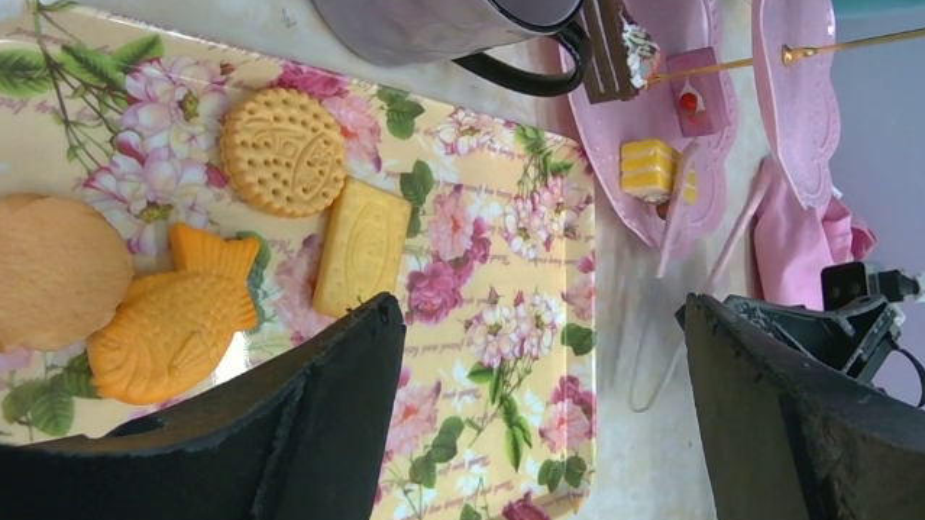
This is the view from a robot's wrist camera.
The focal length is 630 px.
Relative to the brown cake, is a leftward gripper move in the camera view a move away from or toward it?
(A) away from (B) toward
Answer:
A
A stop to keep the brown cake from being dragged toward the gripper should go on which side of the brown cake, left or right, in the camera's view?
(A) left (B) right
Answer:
A
